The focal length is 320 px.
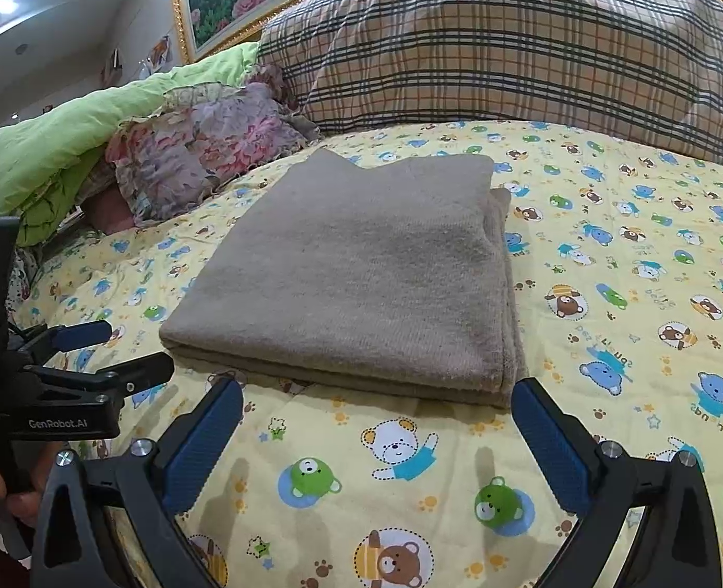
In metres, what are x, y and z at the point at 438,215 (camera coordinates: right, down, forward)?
(0.049, -0.050, 0.195)

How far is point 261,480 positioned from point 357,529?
0.052m

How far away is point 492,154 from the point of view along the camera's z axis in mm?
389

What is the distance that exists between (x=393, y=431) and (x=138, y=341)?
0.774 feet

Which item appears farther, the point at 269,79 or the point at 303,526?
the point at 269,79

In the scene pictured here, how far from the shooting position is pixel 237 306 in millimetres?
191

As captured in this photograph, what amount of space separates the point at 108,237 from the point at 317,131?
0.494m

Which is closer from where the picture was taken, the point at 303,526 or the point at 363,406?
the point at 303,526

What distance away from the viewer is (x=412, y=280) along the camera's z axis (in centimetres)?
17.9

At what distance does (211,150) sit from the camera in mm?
539

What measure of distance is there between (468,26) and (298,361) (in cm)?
56.5

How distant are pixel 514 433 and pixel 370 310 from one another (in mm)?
97

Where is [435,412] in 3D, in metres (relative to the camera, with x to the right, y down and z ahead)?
(0.036, 0.059, 0.148)

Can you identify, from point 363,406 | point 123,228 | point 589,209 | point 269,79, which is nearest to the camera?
point 363,406

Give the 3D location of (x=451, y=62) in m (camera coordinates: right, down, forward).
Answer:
(0.153, -0.403, 0.438)

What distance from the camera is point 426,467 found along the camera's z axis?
0.411 ft

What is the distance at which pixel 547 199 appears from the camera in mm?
298

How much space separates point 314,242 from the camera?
21.2 cm

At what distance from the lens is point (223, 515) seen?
0.374 feet

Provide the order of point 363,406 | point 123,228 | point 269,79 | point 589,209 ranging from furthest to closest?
point 269,79, point 123,228, point 589,209, point 363,406

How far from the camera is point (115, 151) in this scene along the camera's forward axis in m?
0.426

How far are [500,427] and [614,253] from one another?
0.704 ft

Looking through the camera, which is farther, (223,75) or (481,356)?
(223,75)
